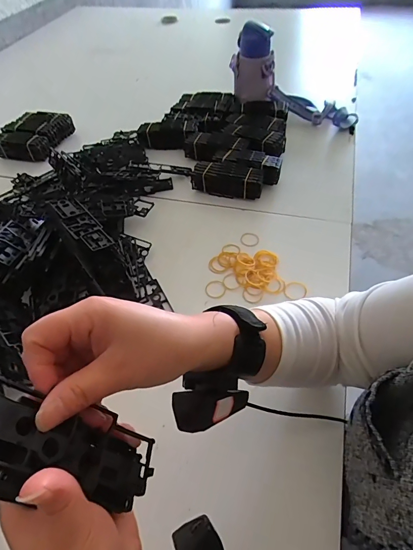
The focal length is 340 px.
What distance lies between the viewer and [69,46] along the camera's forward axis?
4.268 feet

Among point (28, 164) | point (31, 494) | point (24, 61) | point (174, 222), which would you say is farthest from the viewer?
point (24, 61)

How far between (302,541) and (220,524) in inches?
3.26

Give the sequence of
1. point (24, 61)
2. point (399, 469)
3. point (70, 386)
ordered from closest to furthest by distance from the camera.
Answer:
point (70, 386), point (399, 469), point (24, 61)

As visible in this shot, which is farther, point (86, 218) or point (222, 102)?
point (222, 102)

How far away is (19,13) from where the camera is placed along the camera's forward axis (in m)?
1.301

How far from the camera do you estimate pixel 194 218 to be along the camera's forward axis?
1.975ft

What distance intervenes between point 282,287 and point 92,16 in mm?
1375

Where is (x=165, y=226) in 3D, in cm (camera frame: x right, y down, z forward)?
(-6.9, -8.2, 57.7)

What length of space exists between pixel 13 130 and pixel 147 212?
0.437 meters

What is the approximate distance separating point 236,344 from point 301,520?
0.236 metres

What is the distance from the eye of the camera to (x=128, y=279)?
1.540 feet

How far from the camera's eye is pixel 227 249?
1.774 feet

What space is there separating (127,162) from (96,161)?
6.0 cm

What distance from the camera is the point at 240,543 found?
1.115 feet

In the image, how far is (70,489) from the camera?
16.4 centimetres

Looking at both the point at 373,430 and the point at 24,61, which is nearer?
the point at 373,430

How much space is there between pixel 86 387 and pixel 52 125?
0.749 meters

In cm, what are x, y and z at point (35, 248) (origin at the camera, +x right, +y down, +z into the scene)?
(-23.2, -3.6, 46.3)

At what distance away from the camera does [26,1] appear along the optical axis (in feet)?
4.394

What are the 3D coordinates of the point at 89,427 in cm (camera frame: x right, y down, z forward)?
(-7.4, 9.6, 21.4)

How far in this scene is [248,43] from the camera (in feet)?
2.545

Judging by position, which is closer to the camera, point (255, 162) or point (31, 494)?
point (31, 494)
